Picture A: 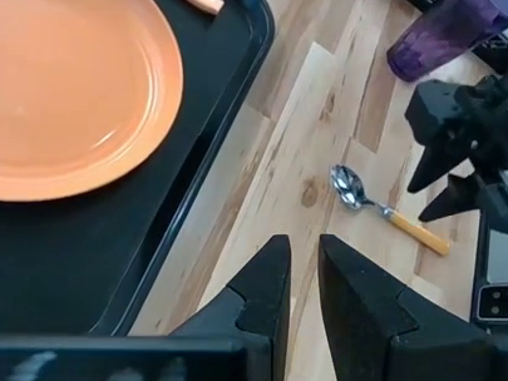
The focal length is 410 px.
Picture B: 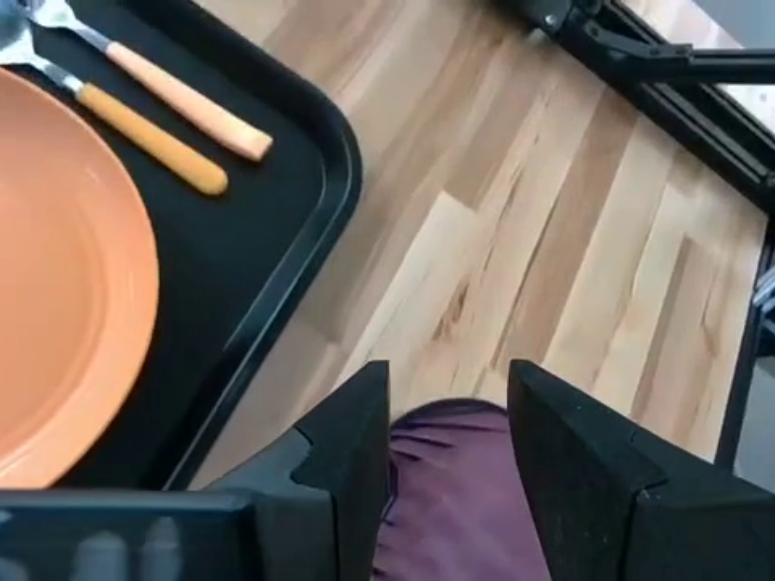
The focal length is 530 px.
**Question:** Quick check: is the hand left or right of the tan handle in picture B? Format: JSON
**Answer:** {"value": "right"}

